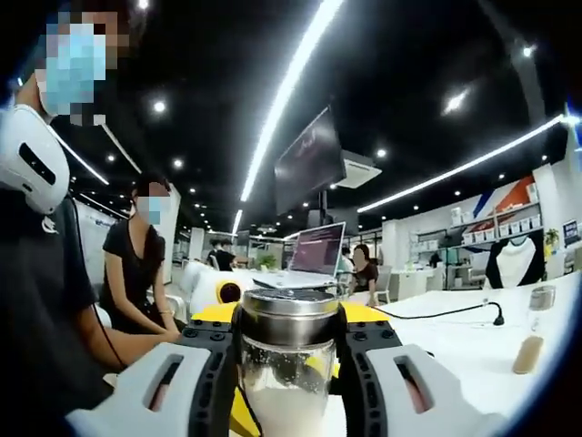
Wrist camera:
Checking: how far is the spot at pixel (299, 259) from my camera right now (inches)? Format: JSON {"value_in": 37.3}
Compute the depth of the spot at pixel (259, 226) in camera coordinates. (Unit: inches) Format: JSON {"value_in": 239.9}
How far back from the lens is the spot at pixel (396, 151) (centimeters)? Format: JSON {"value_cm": 298.1}
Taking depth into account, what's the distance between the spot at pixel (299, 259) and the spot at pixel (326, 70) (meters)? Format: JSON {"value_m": 2.097}
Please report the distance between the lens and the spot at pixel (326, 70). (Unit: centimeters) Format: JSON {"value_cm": 170.5}
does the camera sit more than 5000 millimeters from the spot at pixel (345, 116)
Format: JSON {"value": false}
